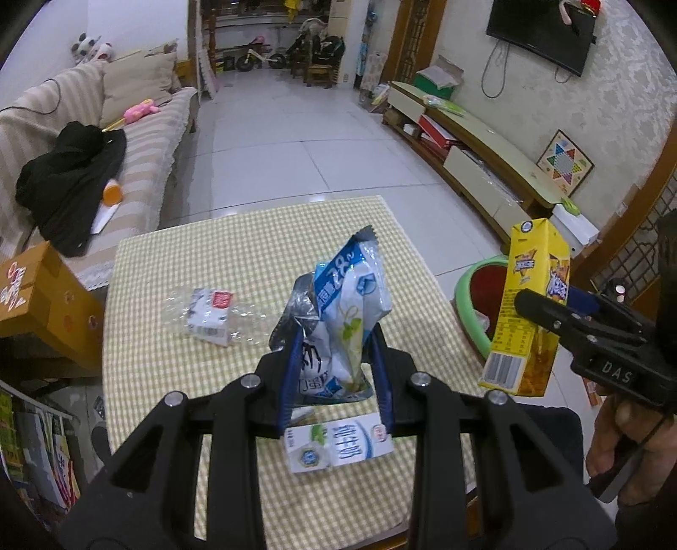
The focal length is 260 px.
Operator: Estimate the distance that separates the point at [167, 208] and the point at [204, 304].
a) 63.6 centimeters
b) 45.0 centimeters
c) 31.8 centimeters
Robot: a)
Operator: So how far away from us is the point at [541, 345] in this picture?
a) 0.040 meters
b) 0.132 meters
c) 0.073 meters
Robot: b)
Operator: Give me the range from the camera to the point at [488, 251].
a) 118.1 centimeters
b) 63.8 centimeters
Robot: a)
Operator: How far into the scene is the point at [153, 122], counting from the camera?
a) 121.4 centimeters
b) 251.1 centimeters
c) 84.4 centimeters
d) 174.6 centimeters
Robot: c)
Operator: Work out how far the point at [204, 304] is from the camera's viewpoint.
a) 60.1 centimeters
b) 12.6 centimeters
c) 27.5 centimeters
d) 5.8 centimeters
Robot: c)
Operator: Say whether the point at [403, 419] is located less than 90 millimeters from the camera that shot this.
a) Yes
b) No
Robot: a)
